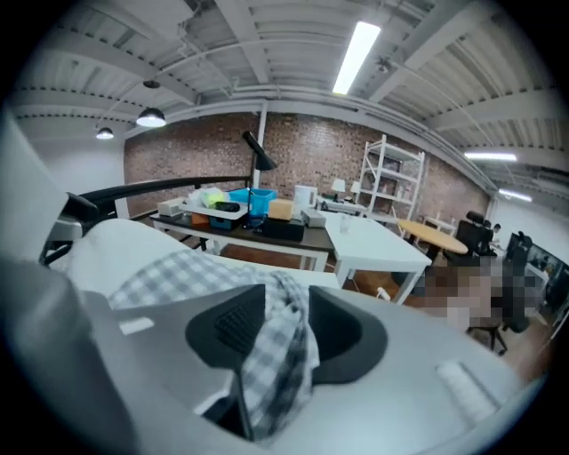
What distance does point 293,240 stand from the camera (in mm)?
658

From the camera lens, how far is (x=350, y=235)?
777 mm

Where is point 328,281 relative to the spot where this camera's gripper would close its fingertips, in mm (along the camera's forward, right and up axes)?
(289, 141, -135)

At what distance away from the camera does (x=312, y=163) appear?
2561 mm

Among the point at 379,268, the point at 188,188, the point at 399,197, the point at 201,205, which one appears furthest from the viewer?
the point at 188,188

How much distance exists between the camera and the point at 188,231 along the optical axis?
697mm

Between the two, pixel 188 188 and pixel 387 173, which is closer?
pixel 387 173

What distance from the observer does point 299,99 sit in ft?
7.007

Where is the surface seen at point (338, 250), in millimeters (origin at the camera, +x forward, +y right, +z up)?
(597, 243, -131)

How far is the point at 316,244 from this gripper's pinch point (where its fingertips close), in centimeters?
56.5

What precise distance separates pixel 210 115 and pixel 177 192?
7.232ft

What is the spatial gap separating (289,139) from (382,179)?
2145 mm

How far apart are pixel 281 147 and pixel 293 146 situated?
25.5cm

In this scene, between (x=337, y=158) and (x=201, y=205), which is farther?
(x=337, y=158)

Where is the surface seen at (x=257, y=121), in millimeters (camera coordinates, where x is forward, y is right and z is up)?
(2399, -608, 2119)

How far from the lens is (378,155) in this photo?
231.2 centimetres

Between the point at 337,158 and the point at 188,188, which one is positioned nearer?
the point at 337,158

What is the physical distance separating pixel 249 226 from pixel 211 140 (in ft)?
10.124

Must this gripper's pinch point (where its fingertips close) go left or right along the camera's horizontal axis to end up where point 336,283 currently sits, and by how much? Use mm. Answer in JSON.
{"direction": "right", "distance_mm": 165}

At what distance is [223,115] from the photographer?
2391 mm

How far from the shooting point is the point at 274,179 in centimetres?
273.3

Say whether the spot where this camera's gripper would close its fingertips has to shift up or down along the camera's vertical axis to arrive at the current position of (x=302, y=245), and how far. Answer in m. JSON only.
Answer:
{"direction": "down", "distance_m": 0.060}

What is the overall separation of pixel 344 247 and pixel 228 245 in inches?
69.16

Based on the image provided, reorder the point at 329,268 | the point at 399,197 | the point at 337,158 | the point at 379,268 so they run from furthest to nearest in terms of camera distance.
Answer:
1. the point at 337,158
2. the point at 399,197
3. the point at 329,268
4. the point at 379,268

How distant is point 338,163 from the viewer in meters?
2.502

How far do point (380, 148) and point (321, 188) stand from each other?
1370mm

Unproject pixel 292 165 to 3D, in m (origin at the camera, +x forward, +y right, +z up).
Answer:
(2.611, 0.135, 1.149)
